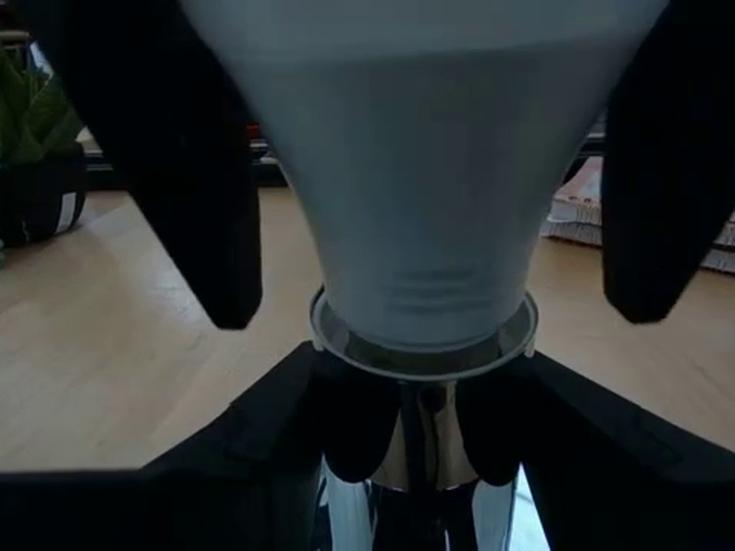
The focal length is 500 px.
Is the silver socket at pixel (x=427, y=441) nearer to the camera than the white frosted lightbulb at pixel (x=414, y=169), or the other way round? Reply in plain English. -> From the camera's viewpoint, the closer of the white frosted lightbulb at pixel (x=414, y=169) and the silver socket at pixel (x=427, y=441) is the white frosted lightbulb.
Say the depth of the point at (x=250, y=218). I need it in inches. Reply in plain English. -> The range from the camera to the point at (x=250, y=218) is 2.9 in.
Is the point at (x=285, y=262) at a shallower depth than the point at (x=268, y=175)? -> yes
